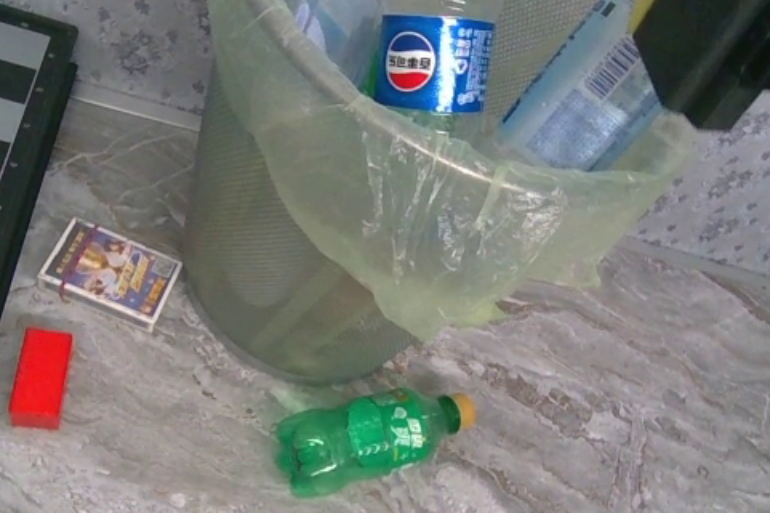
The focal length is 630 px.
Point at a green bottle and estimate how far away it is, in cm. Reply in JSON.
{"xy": [364, 438], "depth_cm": 44.3}
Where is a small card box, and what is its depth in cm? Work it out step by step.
Position in the image: (109, 273)
Endpoints: (54, 251), (169, 295)
Apparent span = √((169 − 54)² + (295 − 251)²) = 123 px
Physical span ≈ 8.8 cm
Distance from the camera = focal length × physical span ÷ apparent span = 630 × 8.8 ÷ 123 = 45.1 cm
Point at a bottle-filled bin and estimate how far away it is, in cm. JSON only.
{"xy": [252, 234], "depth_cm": 37.4}
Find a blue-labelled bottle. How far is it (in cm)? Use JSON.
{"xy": [436, 61], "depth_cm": 30.2}
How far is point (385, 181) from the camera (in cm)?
25.4
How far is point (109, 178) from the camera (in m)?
0.53
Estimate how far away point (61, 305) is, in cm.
46.3
